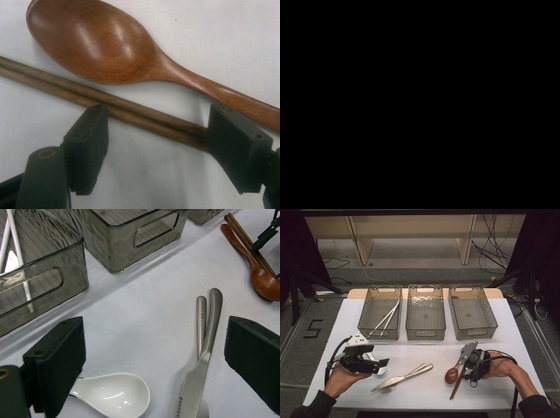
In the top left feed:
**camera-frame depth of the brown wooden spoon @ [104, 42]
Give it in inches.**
3.7 in, roughly.

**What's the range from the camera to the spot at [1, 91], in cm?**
The depth is 10.4 cm.

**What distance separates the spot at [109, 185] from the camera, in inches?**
It's 4.2 in away.

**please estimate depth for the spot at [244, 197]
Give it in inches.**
Approximately 4.5 in.

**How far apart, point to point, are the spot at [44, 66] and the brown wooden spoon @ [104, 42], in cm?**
Straight line: 3.9 cm.

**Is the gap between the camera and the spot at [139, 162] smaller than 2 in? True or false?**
false

